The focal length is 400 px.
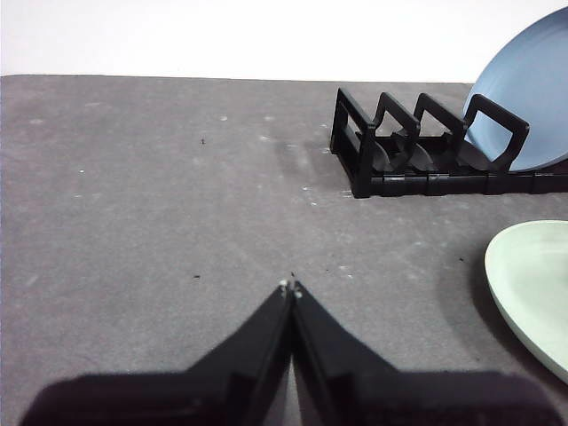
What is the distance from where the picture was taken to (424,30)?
744 mm

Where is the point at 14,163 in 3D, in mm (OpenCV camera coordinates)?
(-286, -52, 419)

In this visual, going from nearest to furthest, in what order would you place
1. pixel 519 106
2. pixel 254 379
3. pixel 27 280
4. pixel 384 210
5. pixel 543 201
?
pixel 254 379
pixel 27 280
pixel 384 210
pixel 543 201
pixel 519 106

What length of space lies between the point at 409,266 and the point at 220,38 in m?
0.54

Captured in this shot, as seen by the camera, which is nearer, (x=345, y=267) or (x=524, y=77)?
(x=345, y=267)

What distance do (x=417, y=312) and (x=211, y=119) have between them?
0.39m

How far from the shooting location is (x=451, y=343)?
27.0cm

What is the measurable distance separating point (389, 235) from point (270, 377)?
0.29 metres

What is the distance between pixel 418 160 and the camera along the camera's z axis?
44.0 centimetres

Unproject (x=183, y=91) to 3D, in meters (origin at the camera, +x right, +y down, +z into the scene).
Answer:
(-0.171, -0.194, 0.644)

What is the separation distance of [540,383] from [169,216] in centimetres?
30.4

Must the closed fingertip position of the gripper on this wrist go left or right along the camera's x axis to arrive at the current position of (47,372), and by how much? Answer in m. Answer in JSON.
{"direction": "left", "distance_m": 0.140}

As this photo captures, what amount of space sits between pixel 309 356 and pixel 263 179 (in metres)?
0.35

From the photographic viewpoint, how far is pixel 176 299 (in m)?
0.28

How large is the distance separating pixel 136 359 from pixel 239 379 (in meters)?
0.21

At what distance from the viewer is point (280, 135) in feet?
1.75

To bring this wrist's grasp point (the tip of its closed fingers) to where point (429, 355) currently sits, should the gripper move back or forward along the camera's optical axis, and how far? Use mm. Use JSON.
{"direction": "forward", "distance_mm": 137}

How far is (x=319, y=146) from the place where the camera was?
1.681 feet

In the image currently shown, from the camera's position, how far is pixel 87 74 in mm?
679

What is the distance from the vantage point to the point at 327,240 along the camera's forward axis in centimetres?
35.1

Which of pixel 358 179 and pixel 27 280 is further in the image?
pixel 358 179

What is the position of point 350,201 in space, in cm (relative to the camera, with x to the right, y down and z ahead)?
(6.1, -1.3, 41.0)

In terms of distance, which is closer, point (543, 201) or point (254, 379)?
point (254, 379)

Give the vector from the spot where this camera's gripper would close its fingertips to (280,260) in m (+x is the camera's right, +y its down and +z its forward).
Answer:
(-0.010, 0.008, 0.202)

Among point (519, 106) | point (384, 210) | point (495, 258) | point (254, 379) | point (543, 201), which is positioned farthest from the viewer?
point (519, 106)

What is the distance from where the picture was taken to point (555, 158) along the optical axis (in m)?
0.40

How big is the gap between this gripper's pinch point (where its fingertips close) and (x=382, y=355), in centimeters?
15.9
